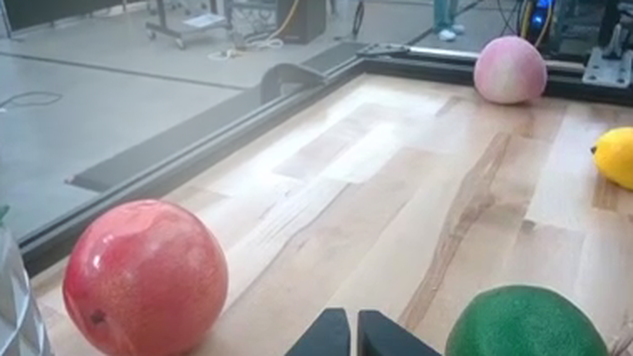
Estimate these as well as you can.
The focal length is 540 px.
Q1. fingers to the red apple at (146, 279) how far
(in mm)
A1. 163 millimetres, roughly.

